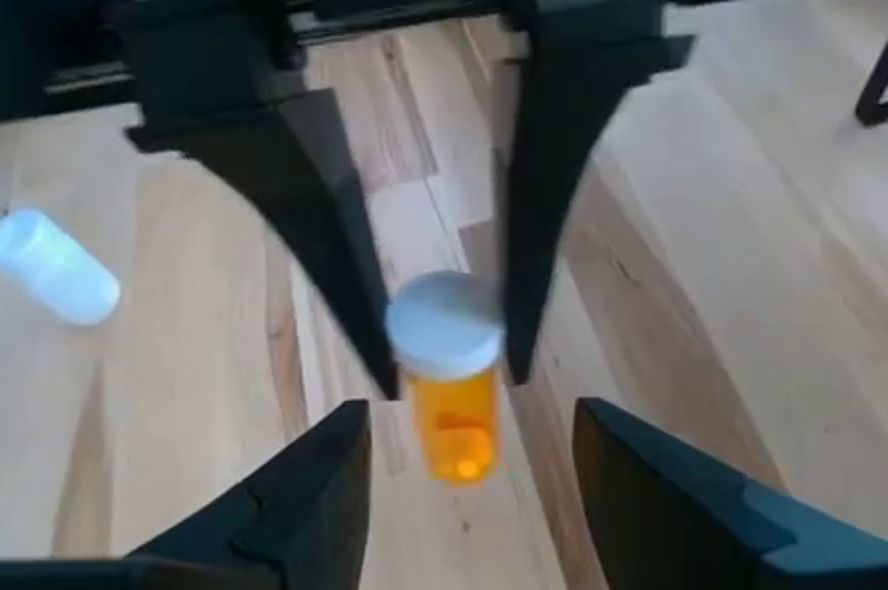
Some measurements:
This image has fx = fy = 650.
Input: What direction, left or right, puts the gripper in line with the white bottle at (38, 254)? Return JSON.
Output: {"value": "left"}
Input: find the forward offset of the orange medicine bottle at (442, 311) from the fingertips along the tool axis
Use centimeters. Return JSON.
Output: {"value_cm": 2.7}
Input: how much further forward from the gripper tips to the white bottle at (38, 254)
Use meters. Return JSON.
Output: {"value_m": 0.190}
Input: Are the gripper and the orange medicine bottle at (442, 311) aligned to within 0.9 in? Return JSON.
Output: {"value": true}
